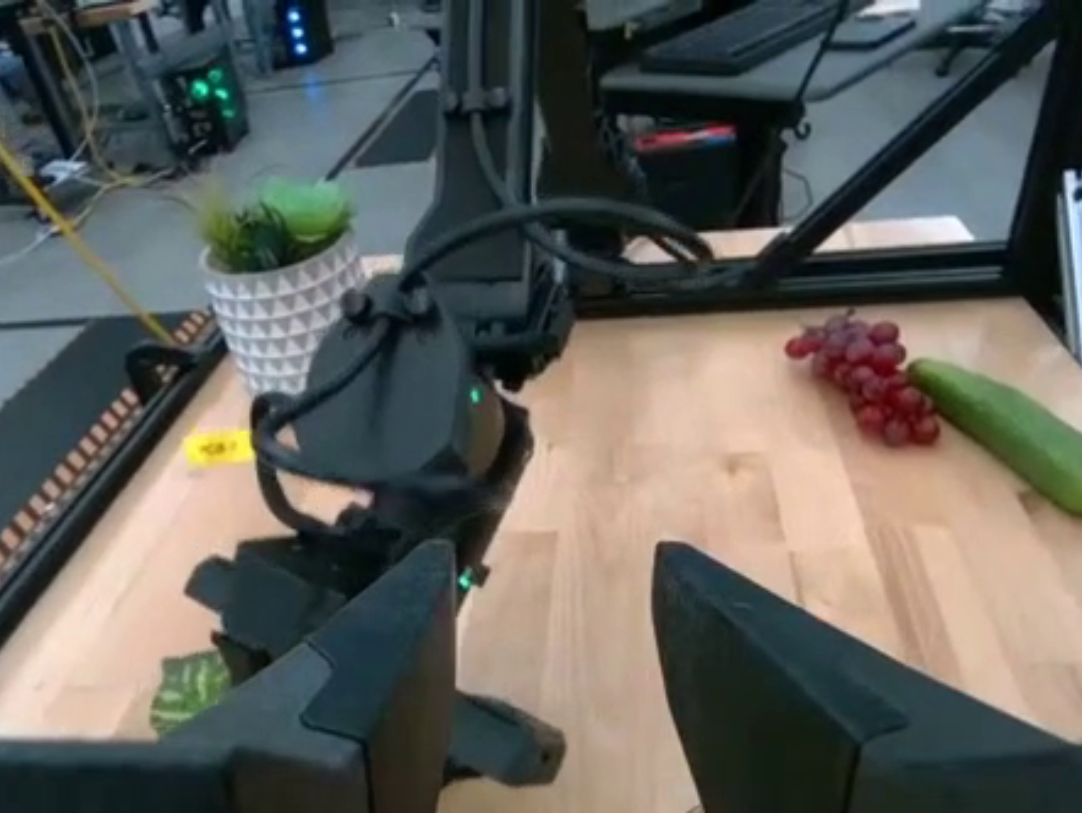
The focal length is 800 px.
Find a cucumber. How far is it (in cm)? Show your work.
Pixel: (1046, 451)
Opposite edges: (997, 453), (1036, 403)
Size in pixels = sqrt((1036 - 997)^2 + (453 - 403)^2) = 63 px
Real size: about 4.0 cm
Depth = focal length * real size / size in pixels = 800 * 4.0 / 63 = 50.8 cm
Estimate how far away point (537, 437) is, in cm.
60.5
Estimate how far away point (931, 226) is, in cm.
79.4
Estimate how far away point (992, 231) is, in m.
0.743
